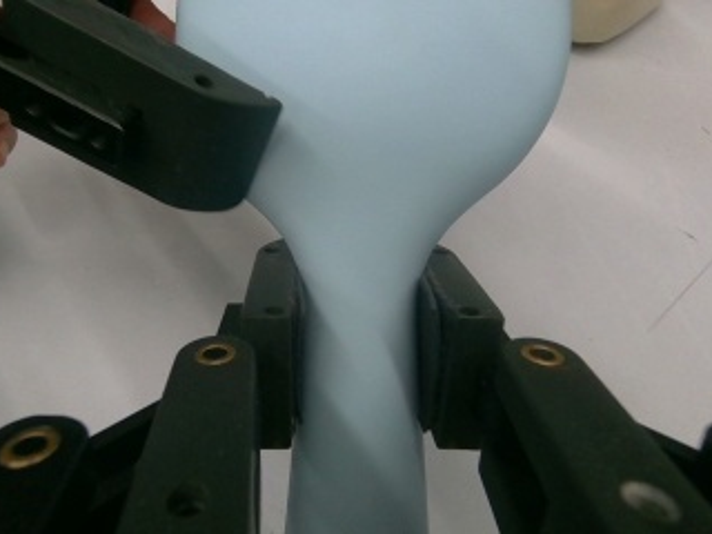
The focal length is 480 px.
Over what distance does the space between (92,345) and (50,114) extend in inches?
4.86

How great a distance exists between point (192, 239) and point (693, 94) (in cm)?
24.1

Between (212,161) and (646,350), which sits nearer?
(212,161)

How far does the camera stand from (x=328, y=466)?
0.09 metres

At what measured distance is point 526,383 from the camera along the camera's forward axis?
0.222 ft

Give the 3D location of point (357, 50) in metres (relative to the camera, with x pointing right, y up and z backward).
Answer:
(0.000, 0.033, -0.073)

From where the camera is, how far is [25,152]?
22.5cm

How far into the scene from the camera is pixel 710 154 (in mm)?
221

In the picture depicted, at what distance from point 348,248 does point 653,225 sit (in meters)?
0.17

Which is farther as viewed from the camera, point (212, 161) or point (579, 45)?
point (579, 45)

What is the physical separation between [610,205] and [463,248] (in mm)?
65

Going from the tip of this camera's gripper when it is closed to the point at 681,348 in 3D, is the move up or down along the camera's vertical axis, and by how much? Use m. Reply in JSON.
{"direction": "down", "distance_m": 0.019}

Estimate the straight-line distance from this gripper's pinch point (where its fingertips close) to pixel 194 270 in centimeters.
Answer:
10.1

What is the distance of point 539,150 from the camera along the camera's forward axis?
0.22 metres

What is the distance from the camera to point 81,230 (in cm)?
20.1

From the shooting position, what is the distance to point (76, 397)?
163 mm

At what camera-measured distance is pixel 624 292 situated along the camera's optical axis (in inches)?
7.31

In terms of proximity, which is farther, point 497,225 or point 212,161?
point 497,225

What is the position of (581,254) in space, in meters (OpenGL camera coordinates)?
(0.086, 0.005, -0.195)

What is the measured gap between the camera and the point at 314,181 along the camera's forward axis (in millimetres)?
79

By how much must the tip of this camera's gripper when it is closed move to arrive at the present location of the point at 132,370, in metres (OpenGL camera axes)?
(-0.080, -0.029, -0.056)

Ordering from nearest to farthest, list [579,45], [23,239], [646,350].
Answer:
[646,350], [23,239], [579,45]

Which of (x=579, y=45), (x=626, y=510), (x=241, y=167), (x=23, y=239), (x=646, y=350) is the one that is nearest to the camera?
(x=626, y=510)

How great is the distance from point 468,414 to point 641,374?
11.9 centimetres

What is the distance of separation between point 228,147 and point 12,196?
0.19 meters

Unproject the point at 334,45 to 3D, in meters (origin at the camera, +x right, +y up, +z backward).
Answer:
(-0.003, 0.034, -0.073)

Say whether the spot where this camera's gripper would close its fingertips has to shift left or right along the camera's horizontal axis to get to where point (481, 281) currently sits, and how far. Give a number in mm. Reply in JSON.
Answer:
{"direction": "right", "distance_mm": 49}
